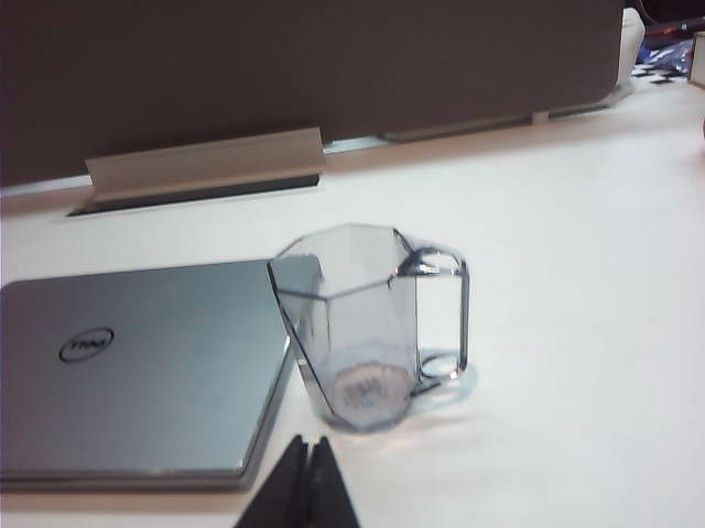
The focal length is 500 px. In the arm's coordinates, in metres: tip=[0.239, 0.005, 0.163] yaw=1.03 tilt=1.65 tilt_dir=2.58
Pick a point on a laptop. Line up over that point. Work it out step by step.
Laptop: at (144, 370)
Going straight down, the gripper lands: below the image
Error right in the image ≈ -0.162 m
Error up in the image ≈ 0.205 m
Image right, in the arm's axes = (cos(yaw), sin(yaw)) = (cos(1.03), sin(1.03)) = (0.515, 0.857)
Image up, in the arm's axes = (-sin(yaw), cos(yaw)) = (-0.857, 0.515)
Move = error right * image right + error up * image up = -0.162 * (0.515, 0.857) + 0.205 * (-0.857, 0.515) = (-0.259, -0.033) m
New position = tip + move = (0.239, 0.005) + (-0.259, -0.033) = (-0.020, -0.028) m
Distance to move = sqrt((-0.259)^2 + (-0.033)^2) = 0.261 m
Lined up already (within 0.02 m)? 0.261 >= 0.02, so no
